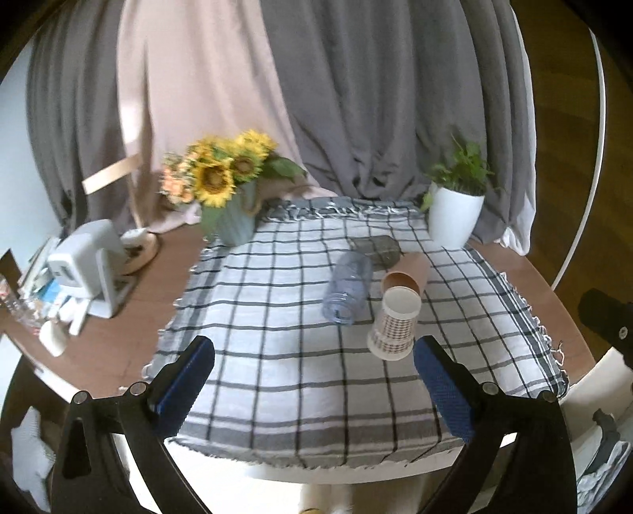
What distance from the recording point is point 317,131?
563 mm

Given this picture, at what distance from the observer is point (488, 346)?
31.6 cm

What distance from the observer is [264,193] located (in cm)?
66.6

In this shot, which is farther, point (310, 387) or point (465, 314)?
point (465, 314)

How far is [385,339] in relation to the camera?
1.015ft

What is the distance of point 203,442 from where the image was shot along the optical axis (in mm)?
232

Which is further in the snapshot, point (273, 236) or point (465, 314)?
point (273, 236)

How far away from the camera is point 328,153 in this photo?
0.597 meters

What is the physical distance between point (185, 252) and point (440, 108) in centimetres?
77.2

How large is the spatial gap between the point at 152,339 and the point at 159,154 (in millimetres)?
573

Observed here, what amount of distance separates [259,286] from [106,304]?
357 millimetres

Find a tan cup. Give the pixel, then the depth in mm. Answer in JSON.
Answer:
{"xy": [408, 273], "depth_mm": 368}

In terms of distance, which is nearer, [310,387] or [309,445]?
[309,445]

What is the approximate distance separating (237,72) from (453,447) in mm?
859

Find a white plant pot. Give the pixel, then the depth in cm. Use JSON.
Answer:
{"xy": [455, 218], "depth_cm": 48.7}

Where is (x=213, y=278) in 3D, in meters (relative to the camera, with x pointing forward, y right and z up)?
(0.486, -0.212, -0.022)

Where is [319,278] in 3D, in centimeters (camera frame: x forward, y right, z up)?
(47.8, 1.1, -1.9)

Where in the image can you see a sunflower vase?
[234,200]

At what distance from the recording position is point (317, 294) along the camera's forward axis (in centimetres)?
44.2

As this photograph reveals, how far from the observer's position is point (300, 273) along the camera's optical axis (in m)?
0.490

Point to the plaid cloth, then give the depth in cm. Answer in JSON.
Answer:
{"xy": [277, 376], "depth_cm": 31.5}

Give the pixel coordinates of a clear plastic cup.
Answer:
(348, 287)

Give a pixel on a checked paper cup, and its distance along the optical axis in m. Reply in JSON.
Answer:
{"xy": [394, 330], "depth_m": 0.295}
